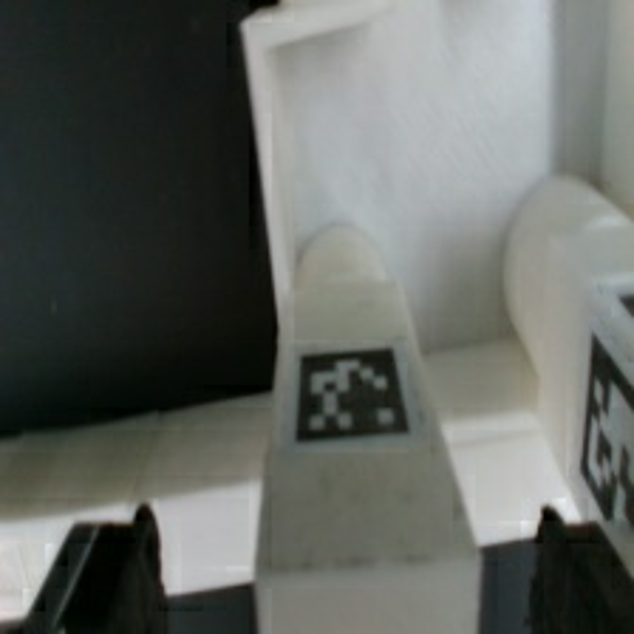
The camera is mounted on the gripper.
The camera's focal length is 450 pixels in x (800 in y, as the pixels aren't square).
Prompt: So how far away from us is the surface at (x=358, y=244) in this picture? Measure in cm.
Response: 13.7 cm

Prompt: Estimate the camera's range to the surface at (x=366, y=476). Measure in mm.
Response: 74 mm

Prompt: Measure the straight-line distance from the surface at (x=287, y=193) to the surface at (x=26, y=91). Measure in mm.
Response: 81 mm

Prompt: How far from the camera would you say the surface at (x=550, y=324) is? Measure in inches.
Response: 4.6 in

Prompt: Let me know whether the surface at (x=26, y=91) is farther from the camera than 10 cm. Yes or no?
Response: yes

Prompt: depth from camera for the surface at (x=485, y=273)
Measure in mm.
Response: 144 mm

